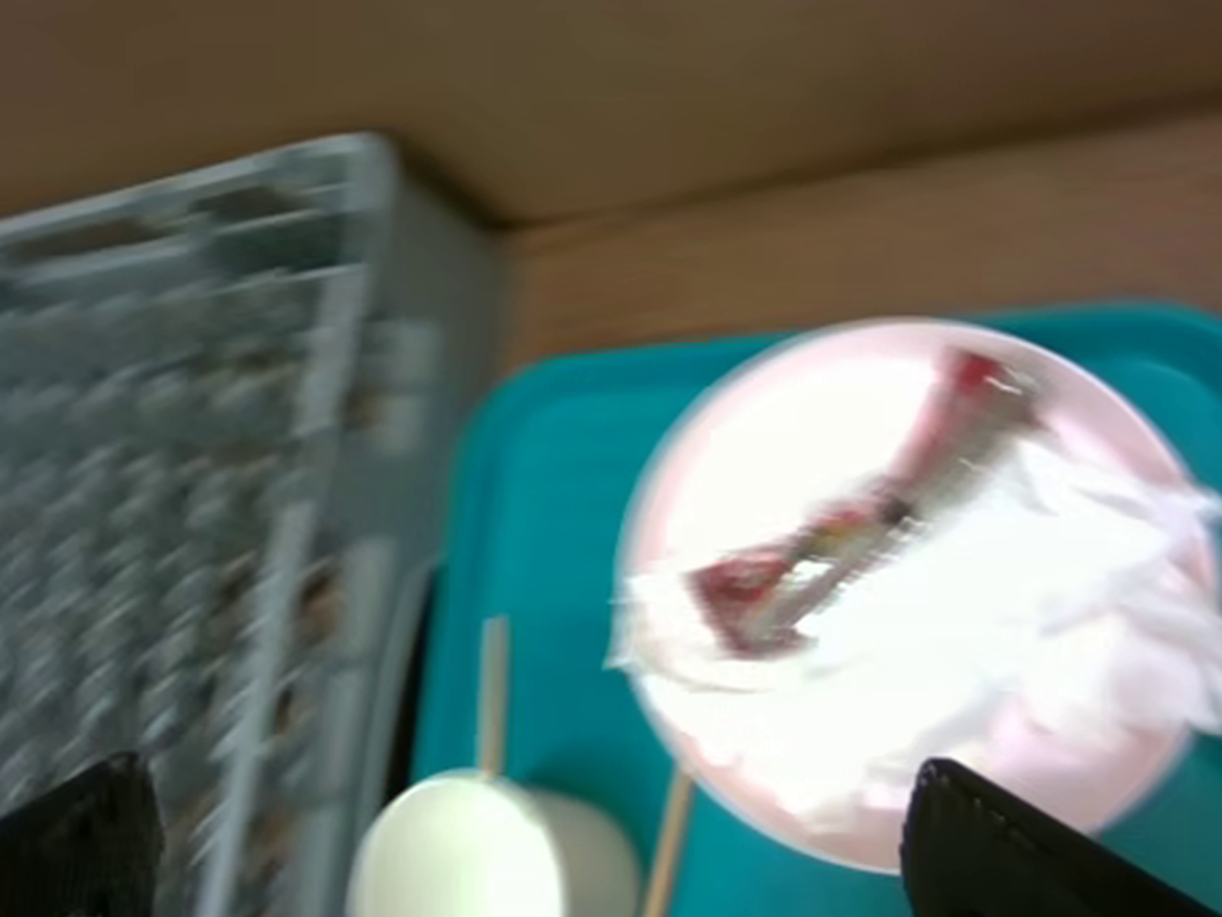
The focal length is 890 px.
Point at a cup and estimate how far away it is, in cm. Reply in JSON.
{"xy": [496, 869], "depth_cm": 27.0}
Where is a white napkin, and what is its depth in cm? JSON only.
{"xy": [1035, 610], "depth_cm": 28.4}
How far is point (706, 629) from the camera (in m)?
0.331
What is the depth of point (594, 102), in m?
0.359
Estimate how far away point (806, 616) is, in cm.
31.2
